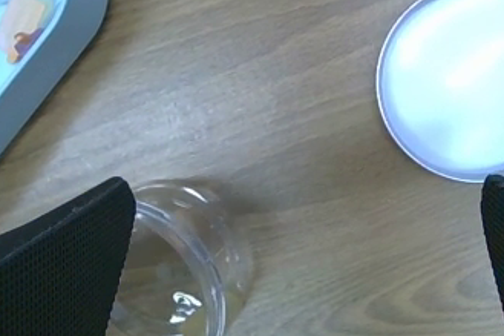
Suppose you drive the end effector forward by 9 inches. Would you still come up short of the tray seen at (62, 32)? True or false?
False.
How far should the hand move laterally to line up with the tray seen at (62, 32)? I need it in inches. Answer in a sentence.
The off-center distance of the tray seen at (62, 32) from the gripper centerline is 4.0 inches left.
